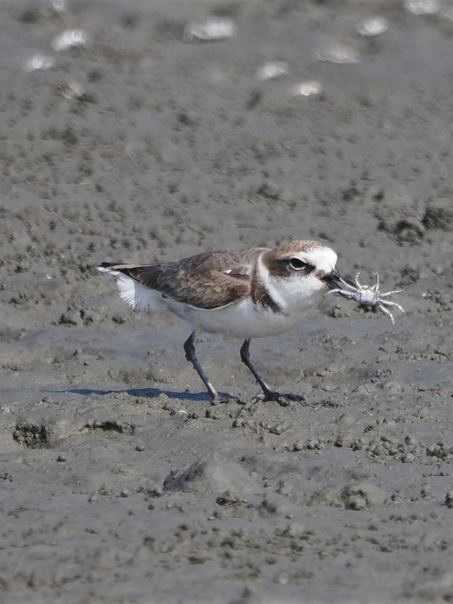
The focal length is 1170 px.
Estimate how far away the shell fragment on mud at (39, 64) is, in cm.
1468.8
